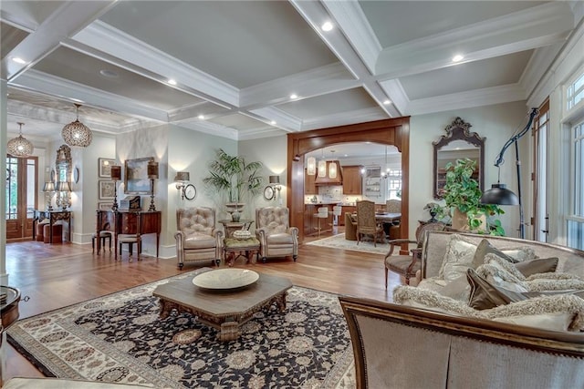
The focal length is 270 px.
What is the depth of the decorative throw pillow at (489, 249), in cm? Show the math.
Edges: (471, 261), (517, 261)
True span ≈ 33.7 cm
Span in pixels = 517 - 471 = 46 px
Distance = focal length * true span / span in pixels = 270 * 33.7 / 46 = 197.8 cm
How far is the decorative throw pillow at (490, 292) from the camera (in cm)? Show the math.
Edges: (467, 269), (526, 299)
True span ≈ 26.6 cm
Span in pixels = sqrt((526 - 467)^2 + (299 - 269)^2) = 66 px
Distance = focal length * true span / span in pixels = 270 * 26.6 / 66 = 108.8 cm
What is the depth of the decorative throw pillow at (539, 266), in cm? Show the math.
Edges: (516, 267), (558, 259)
True span ≈ 26.5 cm
Span in pixels = sqrt((558 - 516)^2 + (267 - 259)^2) = 43 px
Distance = focal length * true span / span in pixels = 270 * 26.5 / 43 = 166.4 cm
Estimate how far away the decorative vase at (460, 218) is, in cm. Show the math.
Edges: (457, 207), (457, 230)
True span ≈ 29.1 cm
Span in pixels = 230 - 207 = 23 px
Distance = focal length * true span / span in pixels = 270 * 29.1 / 23 = 341.6 cm
